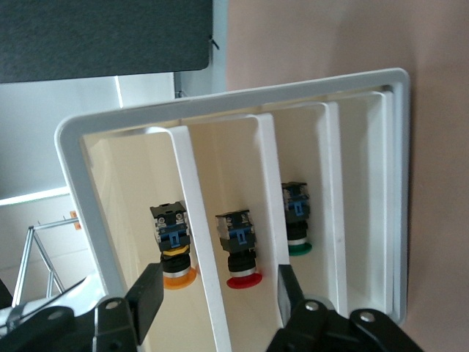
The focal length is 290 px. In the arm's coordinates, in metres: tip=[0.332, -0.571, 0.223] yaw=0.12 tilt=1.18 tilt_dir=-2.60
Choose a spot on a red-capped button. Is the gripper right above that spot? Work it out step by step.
Red-capped button: pixel (239, 248)
Where the gripper would land: (460, 197)
Gap right in the image: about -0.096 m
Gap up in the image: about -0.068 m
Image right, in the arm's axes = (cos(yaw), sin(yaw)) = (cos(0.12), sin(0.12)) = (0.993, 0.120)
Image up, in the arm's axes = (-sin(yaw), cos(yaw)) = (-0.120, 0.993)
Move = gap right * image right + gap up * image up = -0.096 * (0.993, 0.120) + (-0.068) * (-0.120, 0.993) = (-0.087, -0.079) m
New position = tip + move = (0.332, -0.571) + (-0.087, -0.079) = (0.245, -0.650) m
Distance to move = sqrt((-0.087)^2 + (-0.079)^2) = 0.118 m
Lined up (within 0.02 m)? 0.118 >= 0.02, so no
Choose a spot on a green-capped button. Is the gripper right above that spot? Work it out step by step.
Green-capped button: pixel (296, 224)
Where the gripper would land: (460, 197)
Gap right in the image: about -0.095 m
Gap up in the image: about -0.058 m
Image right, in the arm's axes = (cos(yaw), sin(yaw)) = (cos(0.12), sin(0.12)) = (0.993, 0.120)
Image up, in the arm's axes = (-sin(yaw), cos(yaw)) = (-0.120, 0.993)
Move = gap right * image right + gap up * image up = -0.095 * (0.993, 0.120) + (-0.058) * (-0.120, 0.993) = (-0.087, -0.069) m
New position = tip + move = (0.332, -0.571) + (-0.087, -0.069) = (0.245, -0.640) m
Distance to move = sqrt((-0.087)^2 + (-0.069)^2) = 0.111 m
Lined up (within 0.02 m)? 0.111 >= 0.02, so no
